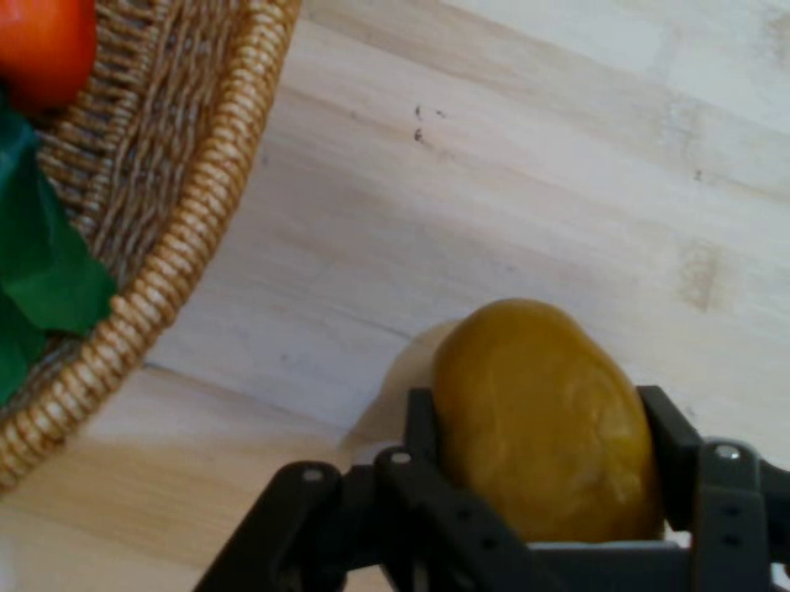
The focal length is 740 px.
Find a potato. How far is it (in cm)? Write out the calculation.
Position in the image: (542, 419)
Endpoints: (442, 439), (644, 409)
Span in pixels = √((644 − 442)² + (439 − 409)²) = 204 px
True span ≈ 4.4 cm
Distance = focal length × true span / span in pixels = 740 × 4.4 / 204 = 16.0 cm
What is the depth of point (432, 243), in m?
0.23
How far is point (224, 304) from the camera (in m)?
0.22
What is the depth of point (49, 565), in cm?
19.5
